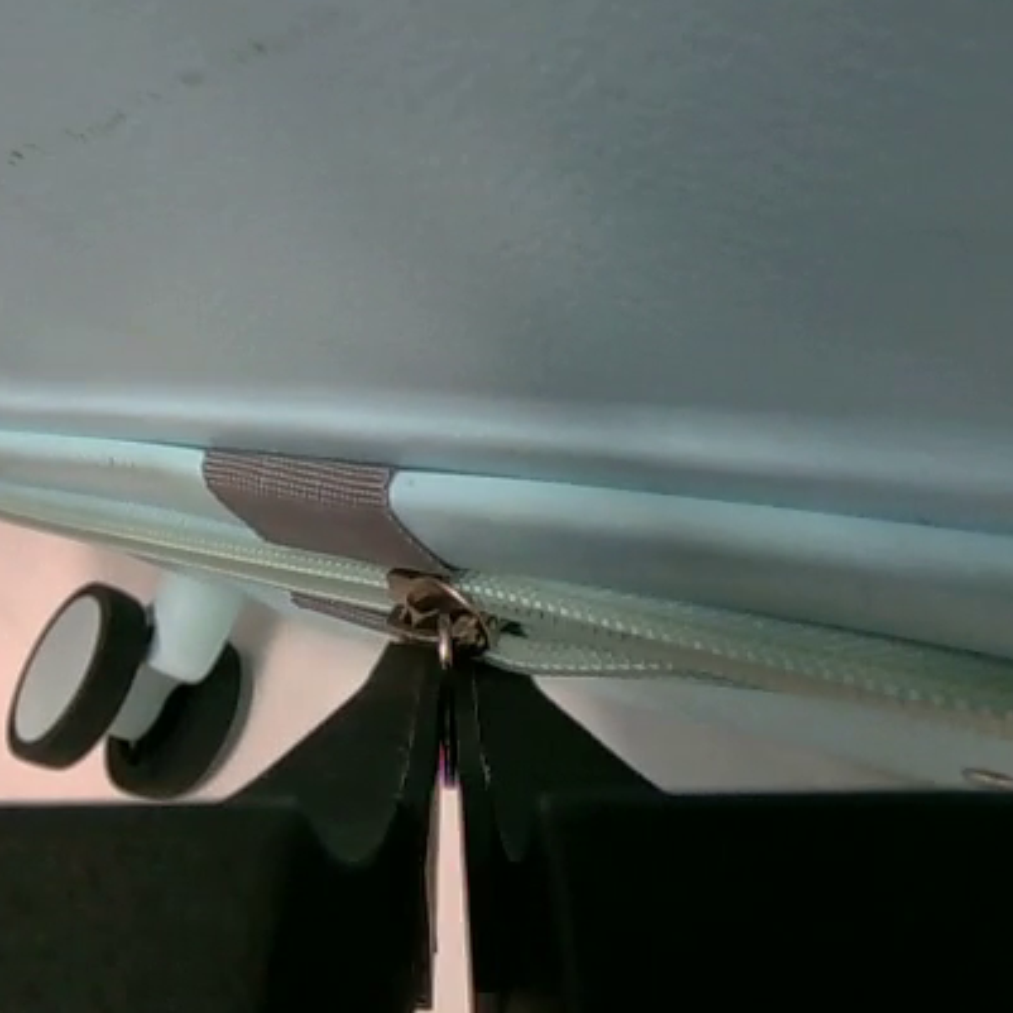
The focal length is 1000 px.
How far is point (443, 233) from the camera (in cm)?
6.4
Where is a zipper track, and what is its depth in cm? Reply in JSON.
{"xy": [577, 630], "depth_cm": 10.3}
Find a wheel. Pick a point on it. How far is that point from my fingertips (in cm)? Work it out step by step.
Where the fingertips would meet: at (449, 634), depth ≈ 14.9 cm
Wheel: at (87, 655), depth ≈ 28.1 cm
Forward = object depth - fingertip depth = 28.1 - 14.9 = 13.2 cm
Right of the fingertips ≈ -10.5 cm
Down from the fingertips ≈ 2.5 cm
Straight-line distance = √(forward² + right² + down²) = √(13.2² + (-10.5)² + 2.5²) = 17.1 cm
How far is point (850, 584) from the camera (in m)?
0.076
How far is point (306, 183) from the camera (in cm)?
6.5
